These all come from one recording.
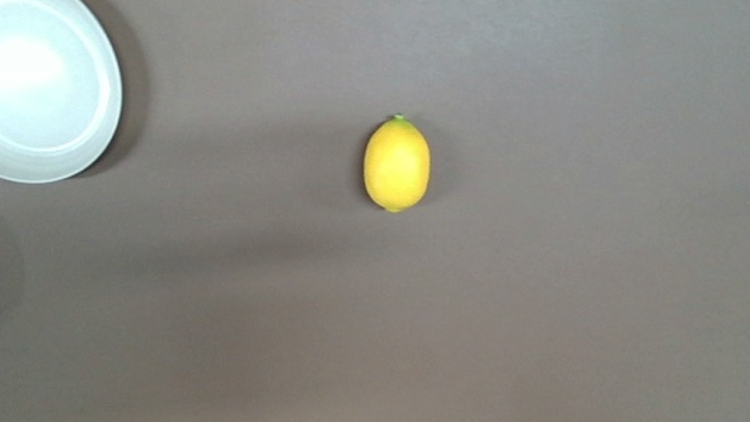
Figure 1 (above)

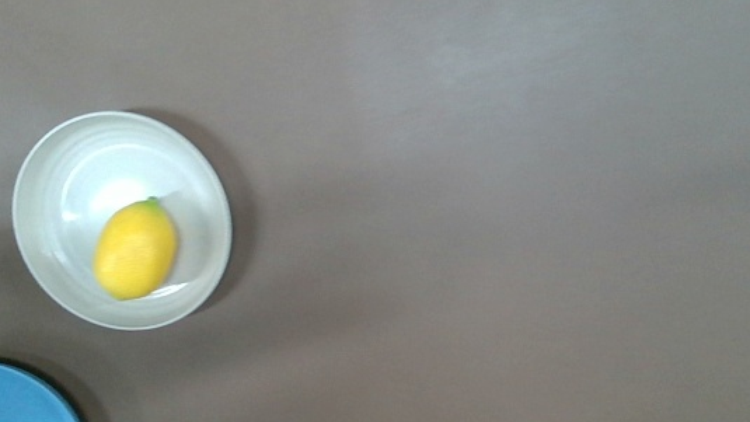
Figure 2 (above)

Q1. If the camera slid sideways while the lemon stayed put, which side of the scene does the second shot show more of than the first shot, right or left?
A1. Right

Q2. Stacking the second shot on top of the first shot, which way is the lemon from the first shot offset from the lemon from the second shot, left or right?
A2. Right

